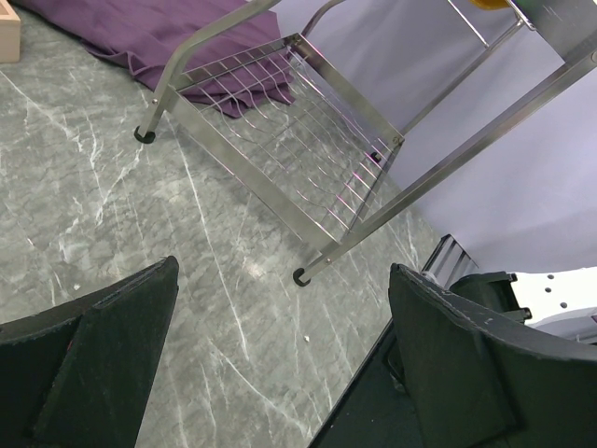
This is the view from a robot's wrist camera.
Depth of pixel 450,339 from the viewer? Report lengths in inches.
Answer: 3.5 in
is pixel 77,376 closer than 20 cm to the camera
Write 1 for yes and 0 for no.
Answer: 1
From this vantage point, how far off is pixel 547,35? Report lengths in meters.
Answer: 0.243 m
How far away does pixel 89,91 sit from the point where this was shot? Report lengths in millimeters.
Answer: 427 mm
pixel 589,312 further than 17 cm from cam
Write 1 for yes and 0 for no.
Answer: 1
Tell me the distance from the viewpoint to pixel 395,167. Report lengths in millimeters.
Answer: 766 mm
